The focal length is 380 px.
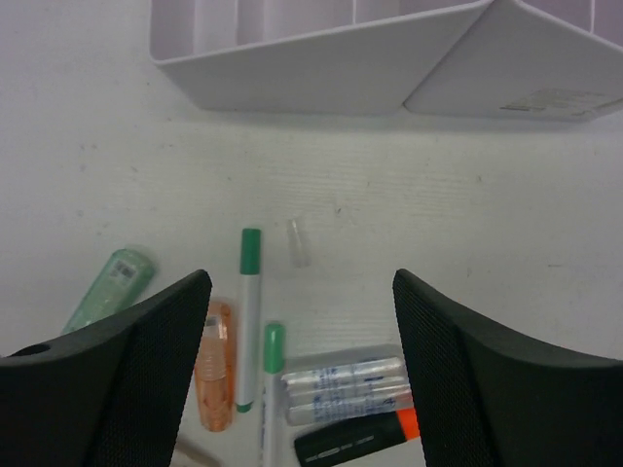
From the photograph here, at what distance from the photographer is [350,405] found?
0.245 meters

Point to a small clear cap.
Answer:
[298,242]

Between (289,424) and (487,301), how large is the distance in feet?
0.524

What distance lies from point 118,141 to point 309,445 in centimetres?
24.0

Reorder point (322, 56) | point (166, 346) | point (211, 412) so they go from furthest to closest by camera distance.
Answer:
point (211, 412) → point (322, 56) → point (166, 346)

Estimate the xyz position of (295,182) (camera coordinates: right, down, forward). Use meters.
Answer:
(-0.015, -0.037, 0.259)

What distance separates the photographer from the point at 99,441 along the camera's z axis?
0.075 meters

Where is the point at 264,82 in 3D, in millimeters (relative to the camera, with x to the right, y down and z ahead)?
(-29, -82, 202)

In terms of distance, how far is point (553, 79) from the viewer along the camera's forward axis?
0.194m

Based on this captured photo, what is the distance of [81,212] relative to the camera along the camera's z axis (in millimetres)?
252

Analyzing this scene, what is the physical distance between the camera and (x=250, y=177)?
258 mm

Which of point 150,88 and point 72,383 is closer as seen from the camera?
point 72,383

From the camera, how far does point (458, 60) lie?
17.8 cm

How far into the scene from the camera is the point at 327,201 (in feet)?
0.855

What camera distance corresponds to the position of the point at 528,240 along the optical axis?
26.8 centimetres

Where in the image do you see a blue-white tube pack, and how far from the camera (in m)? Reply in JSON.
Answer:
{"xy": [347, 389], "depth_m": 0.245}

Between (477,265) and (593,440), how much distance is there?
0.752 feet

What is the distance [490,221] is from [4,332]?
339mm

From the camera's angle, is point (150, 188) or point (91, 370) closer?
point (91, 370)
